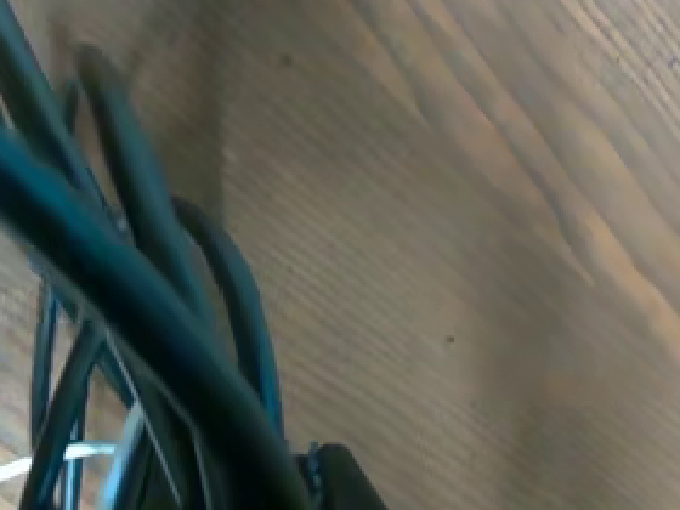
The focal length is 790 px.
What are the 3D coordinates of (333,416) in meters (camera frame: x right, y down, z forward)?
(-0.003, 0.055, 0.274)

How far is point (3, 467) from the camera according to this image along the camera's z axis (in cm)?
21.8

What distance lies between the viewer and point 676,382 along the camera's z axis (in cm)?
36.5

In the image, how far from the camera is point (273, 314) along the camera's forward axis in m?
0.258

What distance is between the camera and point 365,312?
27.6 cm

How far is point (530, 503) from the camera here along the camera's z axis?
12.89 inches

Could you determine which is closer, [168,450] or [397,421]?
[168,450]

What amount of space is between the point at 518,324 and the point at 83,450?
170 mm

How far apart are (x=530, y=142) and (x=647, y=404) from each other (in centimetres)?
13.2

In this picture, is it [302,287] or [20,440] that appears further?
[302,287]

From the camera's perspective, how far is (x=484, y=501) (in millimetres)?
314

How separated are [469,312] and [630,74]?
0.122 meters

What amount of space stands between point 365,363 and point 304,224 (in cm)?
5.5

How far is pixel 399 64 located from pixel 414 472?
0.147 m

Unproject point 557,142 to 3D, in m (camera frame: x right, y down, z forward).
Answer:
(0.083, -0.044, 0.314)

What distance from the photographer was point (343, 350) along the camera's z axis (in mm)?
274

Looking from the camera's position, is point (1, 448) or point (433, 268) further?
point (433, 268)

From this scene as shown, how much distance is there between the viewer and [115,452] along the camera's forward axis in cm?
22.8

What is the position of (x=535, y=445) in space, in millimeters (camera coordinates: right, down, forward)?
(76, 75, 325)

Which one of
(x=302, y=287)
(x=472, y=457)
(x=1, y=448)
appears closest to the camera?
(x=1, y=448)

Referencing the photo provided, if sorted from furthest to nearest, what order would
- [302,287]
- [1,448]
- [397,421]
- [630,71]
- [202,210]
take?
[630,71] > [397,421] > [302,287] > [202,210] > [1,448]

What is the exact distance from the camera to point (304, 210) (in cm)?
26.0

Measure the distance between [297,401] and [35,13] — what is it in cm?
14.7
